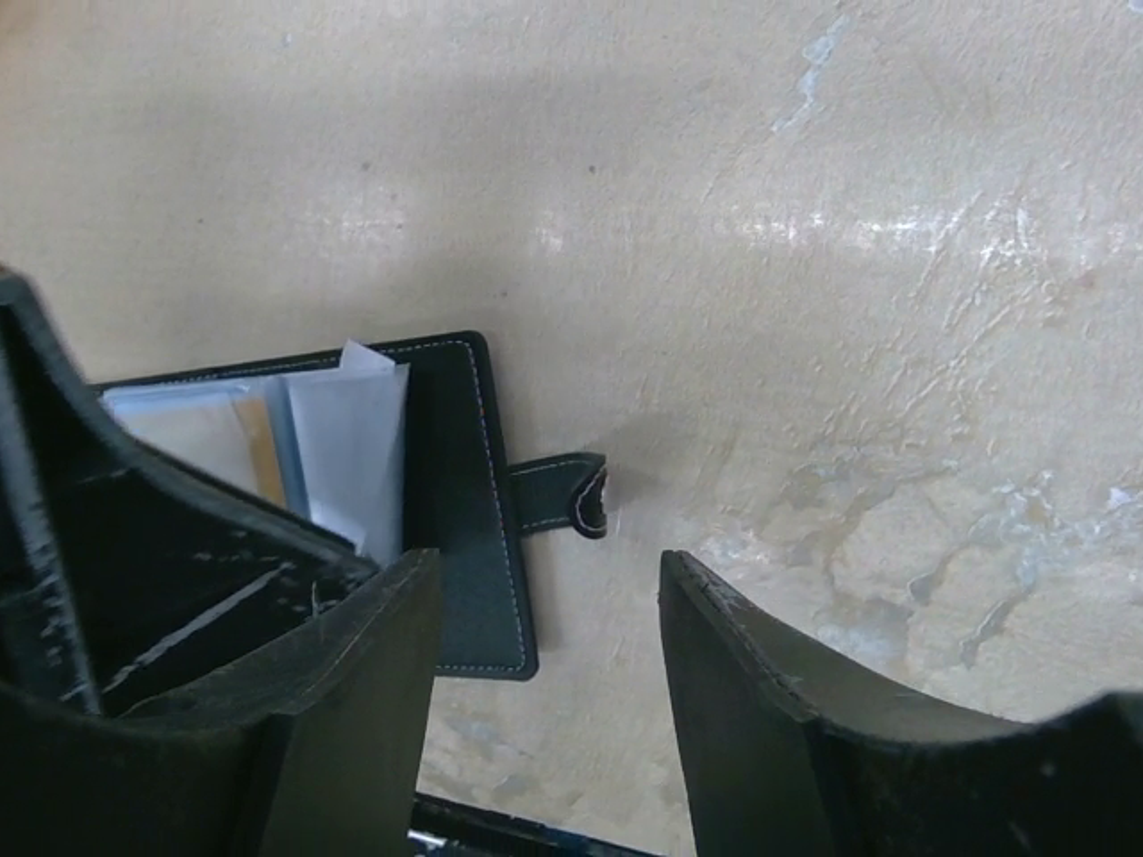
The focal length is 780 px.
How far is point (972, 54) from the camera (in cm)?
18.0
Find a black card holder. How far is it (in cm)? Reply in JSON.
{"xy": [477, 504], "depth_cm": 22.8}
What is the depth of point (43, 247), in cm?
26.6
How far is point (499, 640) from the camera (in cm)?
23.4
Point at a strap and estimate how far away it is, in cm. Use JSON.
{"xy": [561, 481], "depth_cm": 22.5}
